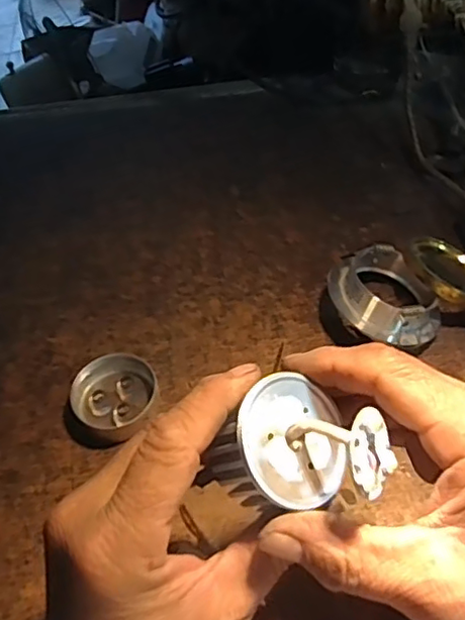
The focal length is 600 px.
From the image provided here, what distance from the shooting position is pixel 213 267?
1.563 ft

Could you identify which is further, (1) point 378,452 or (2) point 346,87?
(2) point 346,87

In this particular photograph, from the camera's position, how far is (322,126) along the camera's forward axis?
1.922ft

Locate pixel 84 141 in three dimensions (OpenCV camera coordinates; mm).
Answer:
(-151, -173, 596)

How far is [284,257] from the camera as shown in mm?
478

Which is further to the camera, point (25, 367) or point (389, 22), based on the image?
point (389, 22)

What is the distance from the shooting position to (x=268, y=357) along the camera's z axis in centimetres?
42.2

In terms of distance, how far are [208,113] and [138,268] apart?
9.05 inches

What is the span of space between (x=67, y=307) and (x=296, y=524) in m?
0.284

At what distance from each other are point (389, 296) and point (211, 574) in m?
0.265

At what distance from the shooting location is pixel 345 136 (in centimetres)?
57.5

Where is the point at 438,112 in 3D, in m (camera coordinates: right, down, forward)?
(0.209, -0.201, 0.583)

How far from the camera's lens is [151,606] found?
22.1cm

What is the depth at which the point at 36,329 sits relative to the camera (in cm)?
44.7

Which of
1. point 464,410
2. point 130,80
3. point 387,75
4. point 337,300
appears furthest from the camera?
point 130,80

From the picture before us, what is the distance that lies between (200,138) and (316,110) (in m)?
0.129

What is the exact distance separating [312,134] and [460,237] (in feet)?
0.605

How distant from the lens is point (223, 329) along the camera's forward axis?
43.8 centimetres

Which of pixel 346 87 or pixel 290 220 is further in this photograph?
pixel 346 87

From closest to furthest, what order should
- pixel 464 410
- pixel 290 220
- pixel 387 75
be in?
pixel 464 410 < pixel 290 220 < pixel 387 75

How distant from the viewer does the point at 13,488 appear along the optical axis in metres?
0.374

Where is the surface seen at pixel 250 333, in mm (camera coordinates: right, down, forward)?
(13, 15, 434)

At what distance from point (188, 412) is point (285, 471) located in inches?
1.70
